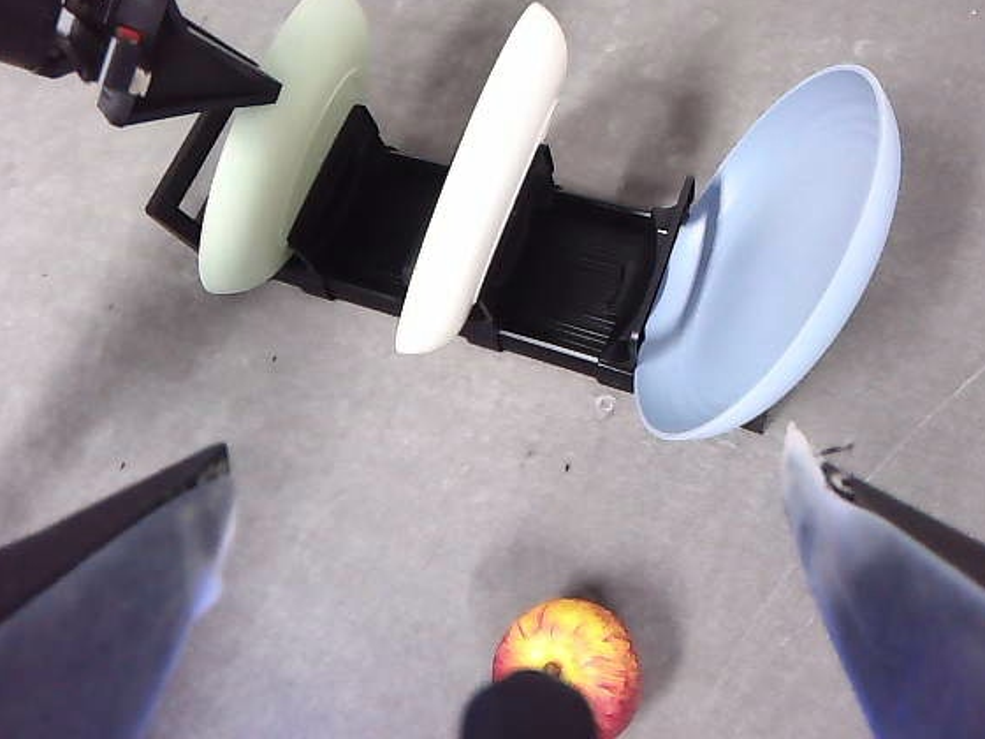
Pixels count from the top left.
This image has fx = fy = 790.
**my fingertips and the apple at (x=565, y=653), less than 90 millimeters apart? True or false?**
true

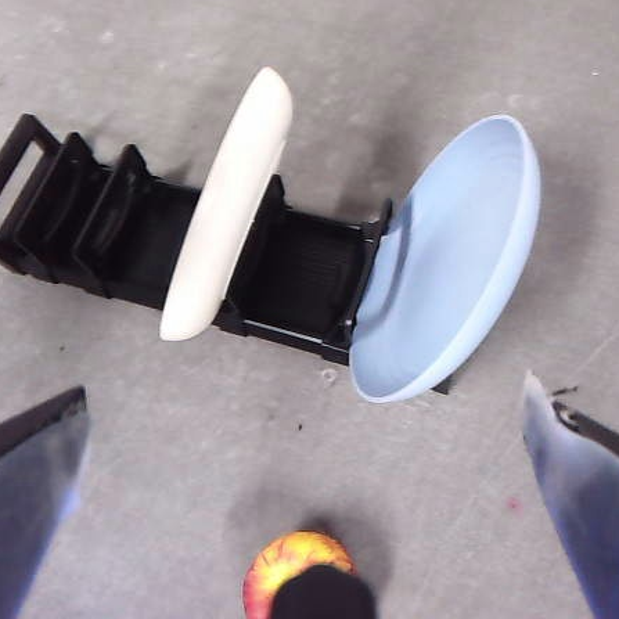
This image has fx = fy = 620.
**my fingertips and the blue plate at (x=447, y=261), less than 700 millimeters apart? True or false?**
true

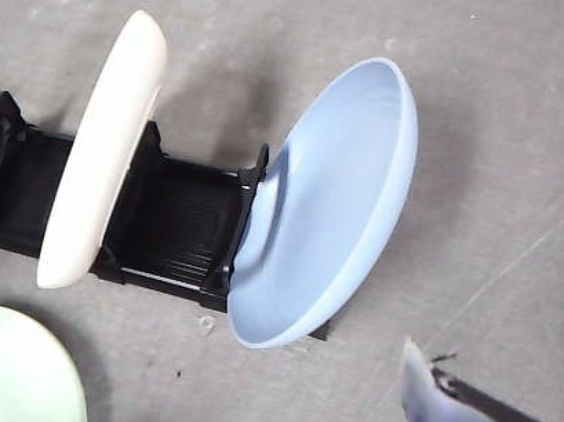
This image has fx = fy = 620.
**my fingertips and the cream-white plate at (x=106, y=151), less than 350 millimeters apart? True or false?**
true

